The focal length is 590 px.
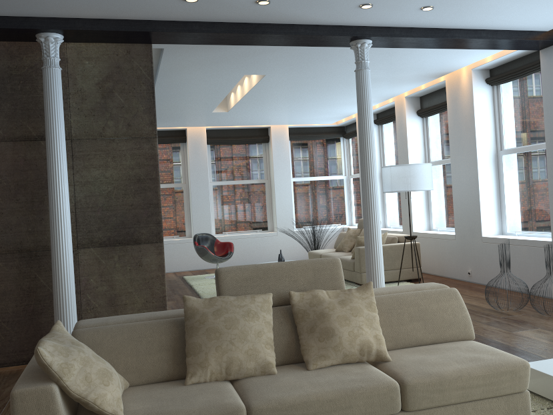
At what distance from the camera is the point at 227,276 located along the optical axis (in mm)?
3496

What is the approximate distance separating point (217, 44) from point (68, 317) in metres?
2.89

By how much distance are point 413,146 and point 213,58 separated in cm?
460

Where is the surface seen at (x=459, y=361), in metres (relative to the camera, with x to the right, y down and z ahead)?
(0.99, 0.84, 3.19)

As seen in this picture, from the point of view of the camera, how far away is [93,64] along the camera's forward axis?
5559mm

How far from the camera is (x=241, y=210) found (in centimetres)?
1312

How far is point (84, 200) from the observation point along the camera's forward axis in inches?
218

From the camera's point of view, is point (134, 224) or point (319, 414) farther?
point (134, 224)

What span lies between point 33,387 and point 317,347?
4.72 ft

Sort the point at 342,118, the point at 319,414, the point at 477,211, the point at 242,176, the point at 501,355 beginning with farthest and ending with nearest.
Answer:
the point at 242,176 > the point at 342,118 > the point at 477,211 > the point at 501,355 > the point at 319,414

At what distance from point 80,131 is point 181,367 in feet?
10.1

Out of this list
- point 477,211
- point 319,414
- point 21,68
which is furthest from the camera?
point 477,211

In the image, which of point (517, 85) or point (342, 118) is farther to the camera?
point (342, 118)

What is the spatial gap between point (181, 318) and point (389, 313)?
1.25m

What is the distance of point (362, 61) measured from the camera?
5.91 metres

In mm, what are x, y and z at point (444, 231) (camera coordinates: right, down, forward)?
(2749, 398, 9590)

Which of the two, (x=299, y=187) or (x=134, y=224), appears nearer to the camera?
(x=134, y=224)

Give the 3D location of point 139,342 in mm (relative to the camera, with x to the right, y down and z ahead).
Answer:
(-741, 729, 3237)

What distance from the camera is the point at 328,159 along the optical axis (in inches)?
538

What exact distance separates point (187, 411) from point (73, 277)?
2.89m

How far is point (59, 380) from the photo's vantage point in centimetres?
261

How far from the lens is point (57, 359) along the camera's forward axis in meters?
2.64

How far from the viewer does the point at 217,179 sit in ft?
42.8
